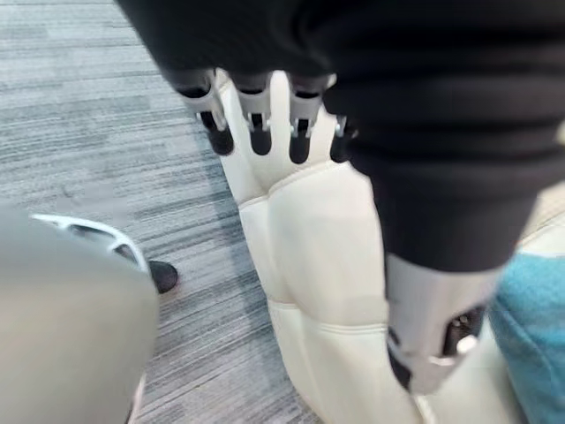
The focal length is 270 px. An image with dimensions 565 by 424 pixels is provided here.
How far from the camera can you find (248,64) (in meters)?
0.067

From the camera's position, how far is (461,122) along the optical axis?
0.040 meters

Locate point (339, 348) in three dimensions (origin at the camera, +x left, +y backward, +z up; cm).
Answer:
(-5.8, -31.5, -15.1)

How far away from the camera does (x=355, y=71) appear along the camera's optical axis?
4.6 centimetres

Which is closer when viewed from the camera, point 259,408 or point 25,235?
point 25,235

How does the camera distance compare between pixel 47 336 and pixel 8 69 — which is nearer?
pixel 47 336

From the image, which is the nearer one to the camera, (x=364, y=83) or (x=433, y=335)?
(x=364, y=83)

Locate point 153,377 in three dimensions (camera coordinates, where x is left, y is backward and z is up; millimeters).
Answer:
(248, -486, -285)

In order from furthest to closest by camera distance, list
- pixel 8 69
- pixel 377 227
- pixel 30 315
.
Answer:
pixel 8 69, pixel 377 227, pixel 30 315

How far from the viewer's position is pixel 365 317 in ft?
0.896

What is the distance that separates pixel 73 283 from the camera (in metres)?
0.151

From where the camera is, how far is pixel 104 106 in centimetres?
50.7

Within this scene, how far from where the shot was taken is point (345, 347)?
30.6 cm

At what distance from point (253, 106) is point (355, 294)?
0.209m

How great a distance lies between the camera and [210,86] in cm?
10.0

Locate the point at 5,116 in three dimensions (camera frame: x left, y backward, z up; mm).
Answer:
(487, -451, 178)

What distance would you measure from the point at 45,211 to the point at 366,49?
1.963 feet

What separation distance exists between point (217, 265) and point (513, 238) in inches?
21.47

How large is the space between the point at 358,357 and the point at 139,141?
530 millimetres

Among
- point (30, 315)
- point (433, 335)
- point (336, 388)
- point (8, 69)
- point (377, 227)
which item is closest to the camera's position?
point (433, 335)

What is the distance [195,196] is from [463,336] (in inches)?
21.51

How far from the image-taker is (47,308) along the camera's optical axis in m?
0.135

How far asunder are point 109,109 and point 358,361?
1.958ft
